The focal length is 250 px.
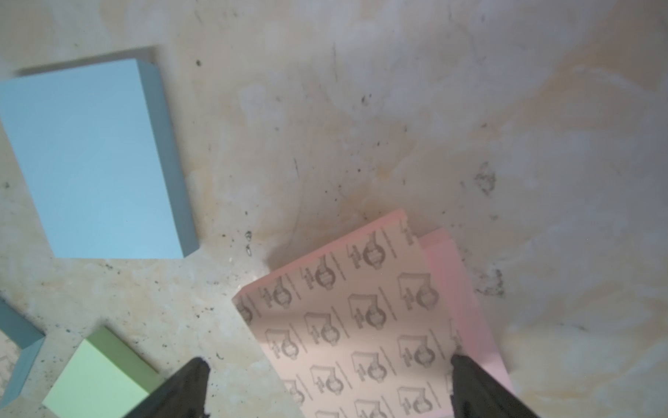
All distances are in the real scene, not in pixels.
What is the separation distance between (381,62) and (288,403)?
6.52 inches

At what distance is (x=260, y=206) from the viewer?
0.110 meters

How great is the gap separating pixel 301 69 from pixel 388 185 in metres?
0.052

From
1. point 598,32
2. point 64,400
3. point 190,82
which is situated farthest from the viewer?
point 64,400

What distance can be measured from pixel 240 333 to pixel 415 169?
117 millimetres

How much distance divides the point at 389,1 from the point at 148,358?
211 millimetres

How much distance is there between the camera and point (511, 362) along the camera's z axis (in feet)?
0.360

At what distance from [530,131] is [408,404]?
10.4cm

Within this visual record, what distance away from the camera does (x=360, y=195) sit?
0.102 meters

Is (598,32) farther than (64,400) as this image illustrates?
No

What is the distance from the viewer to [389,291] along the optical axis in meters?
0.086

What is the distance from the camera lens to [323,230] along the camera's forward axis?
0.354ft

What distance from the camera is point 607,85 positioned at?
3.14 inches

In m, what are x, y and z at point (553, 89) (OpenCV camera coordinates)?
(0.071, -0.036, 0.082)

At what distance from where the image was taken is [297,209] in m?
0.107

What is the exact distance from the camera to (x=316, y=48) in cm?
9.0

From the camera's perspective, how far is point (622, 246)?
0.091m

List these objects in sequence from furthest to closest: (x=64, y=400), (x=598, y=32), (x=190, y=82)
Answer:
1. (x=64, y=400)
2. (x=190, y=82)
3. (x=598, y=32)

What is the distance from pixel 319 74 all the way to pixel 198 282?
11.0 centimetres

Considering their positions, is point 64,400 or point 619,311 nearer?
point 619,311

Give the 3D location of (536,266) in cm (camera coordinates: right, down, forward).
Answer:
(7.9, 2.1, 9.7)

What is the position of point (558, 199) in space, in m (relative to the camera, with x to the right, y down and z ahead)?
(0.081, -0.003, 0.090)

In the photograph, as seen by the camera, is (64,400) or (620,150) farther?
(64,400)
